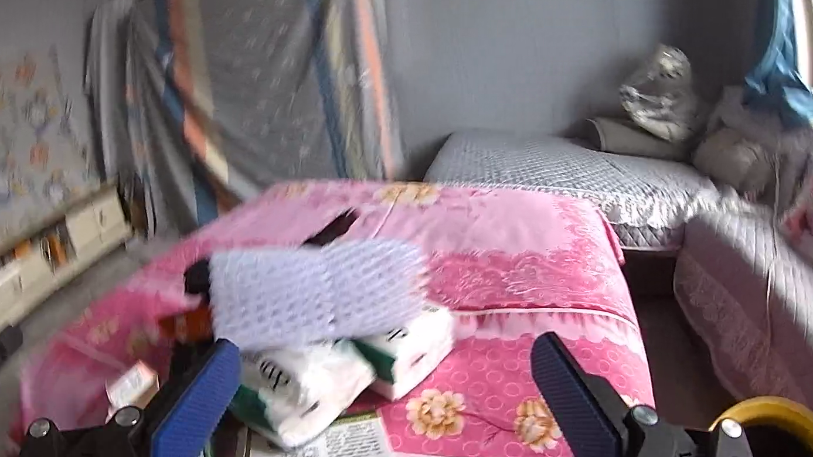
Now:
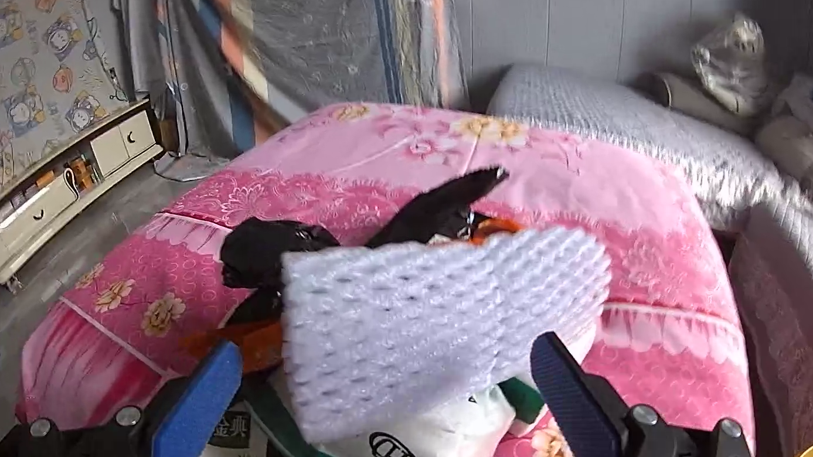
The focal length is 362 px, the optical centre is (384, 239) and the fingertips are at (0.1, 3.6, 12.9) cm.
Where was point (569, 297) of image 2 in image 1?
[384, 279]
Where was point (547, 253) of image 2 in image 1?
[365, 251]
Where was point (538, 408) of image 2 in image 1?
[392, 366]
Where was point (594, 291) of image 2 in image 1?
[409, 278]
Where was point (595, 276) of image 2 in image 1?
[407, 267]
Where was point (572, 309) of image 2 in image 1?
[388, 288]
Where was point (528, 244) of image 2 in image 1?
[352, 246]
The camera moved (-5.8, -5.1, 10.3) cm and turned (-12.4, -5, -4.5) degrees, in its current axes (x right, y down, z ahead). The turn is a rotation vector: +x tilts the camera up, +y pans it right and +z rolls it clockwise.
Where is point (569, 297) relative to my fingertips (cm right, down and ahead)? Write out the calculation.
Same point in image 1: (384, 279)
Lens distortion: too large to triangulate
Depth ≈ 13.8 cm
Right of the camera ≈ 7.8 cm
Down from the camera ≈ 2.4 cm
From the fingertips = (right, down, depth) - fingertips = (7.8, 2.4, 13.8) - (0.1, 3.6, 12.9) = (7.7, -1.2, 0.9) cm
Would the fingertips close on that exact spot? no
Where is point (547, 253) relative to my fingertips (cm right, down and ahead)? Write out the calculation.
Same point in image 1: (365, 251)
Lens distortion: too large to triangulate
Depth ≈ 13.7 cm
Right of the camera ≈ 6.6 cm
Down from the camera ≈ 0.6 cm
From the fingertips = (right, down, depth) - fingertips = (6.6, 0.6, 13.7) - (0.1, 3.6, 12.9) = (6.5, -3.0, 0.8) cm
Would the fingertips close on that exact spot? no
